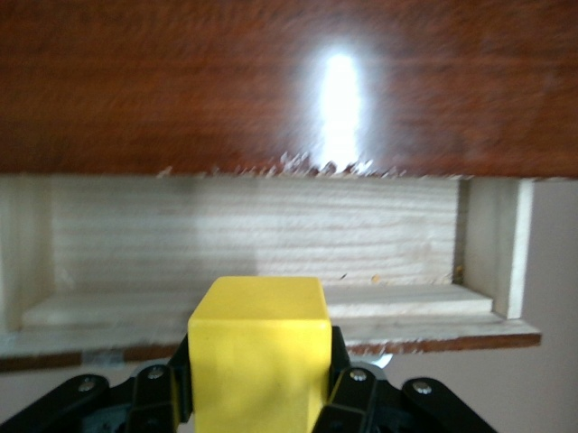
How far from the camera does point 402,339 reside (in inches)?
8.18

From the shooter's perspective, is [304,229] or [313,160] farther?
[304,229]

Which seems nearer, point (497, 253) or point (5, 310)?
point (5, 310)

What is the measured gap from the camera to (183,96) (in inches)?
6.15

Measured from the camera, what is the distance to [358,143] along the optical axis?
0.169 meters

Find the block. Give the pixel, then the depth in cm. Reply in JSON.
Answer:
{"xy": [259, 356], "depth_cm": 12.1}

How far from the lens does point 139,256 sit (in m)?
0.244

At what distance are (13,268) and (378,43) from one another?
0.234 metres

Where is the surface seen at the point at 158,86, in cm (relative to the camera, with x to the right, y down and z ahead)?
(-5.9, -5.9, 15.5)

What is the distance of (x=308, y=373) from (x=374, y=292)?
0.140 meters

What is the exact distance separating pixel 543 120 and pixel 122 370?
0.307m

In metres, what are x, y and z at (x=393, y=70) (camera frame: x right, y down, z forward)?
(0.049, -0.071, 0.168)

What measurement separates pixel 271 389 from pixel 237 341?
21mm

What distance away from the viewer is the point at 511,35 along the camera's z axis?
0.573 feet

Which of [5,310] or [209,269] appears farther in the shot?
[209,269]

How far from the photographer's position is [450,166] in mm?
177

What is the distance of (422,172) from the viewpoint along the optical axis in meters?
0.175

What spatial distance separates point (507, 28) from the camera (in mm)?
174
